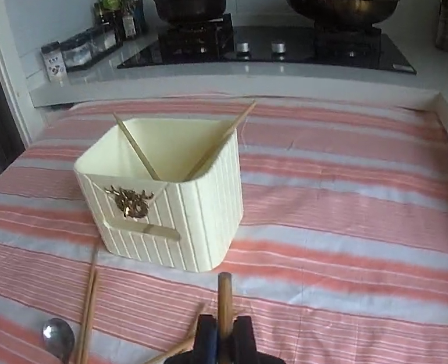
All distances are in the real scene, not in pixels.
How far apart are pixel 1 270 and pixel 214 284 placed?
0.310 metres

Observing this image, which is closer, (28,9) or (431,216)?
(431,216)

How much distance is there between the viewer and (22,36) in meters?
0.837

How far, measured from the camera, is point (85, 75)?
36.29 inches

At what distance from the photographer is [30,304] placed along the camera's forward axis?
0.374 meters

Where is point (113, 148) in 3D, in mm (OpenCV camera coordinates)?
(-138, -45, 434)

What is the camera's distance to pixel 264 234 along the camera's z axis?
0.431 metres

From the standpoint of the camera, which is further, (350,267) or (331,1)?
(331,1)

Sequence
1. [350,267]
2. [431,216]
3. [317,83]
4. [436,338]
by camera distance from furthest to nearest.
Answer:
[317,83] → [431,216] → [350,267] → [436,338]

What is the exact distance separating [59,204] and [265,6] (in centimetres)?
101.6

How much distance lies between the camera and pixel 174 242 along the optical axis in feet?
1.227

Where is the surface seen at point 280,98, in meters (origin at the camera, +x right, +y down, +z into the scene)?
(0.122, -0.185, 0.759)

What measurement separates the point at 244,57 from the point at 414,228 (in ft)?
1.988

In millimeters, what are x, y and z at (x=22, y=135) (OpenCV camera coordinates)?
(-580, -152, 917)

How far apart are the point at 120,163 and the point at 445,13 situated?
1.099m

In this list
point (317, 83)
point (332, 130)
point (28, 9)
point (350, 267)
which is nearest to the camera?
point (350, 267)

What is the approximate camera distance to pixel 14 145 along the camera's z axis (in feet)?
3.102

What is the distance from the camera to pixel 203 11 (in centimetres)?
94.2

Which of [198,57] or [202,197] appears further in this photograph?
[198,57]

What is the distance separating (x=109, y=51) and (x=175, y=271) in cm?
94.4

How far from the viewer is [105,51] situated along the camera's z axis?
3.568 feet

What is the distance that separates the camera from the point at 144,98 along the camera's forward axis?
834mm

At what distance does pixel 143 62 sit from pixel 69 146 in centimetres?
36.4
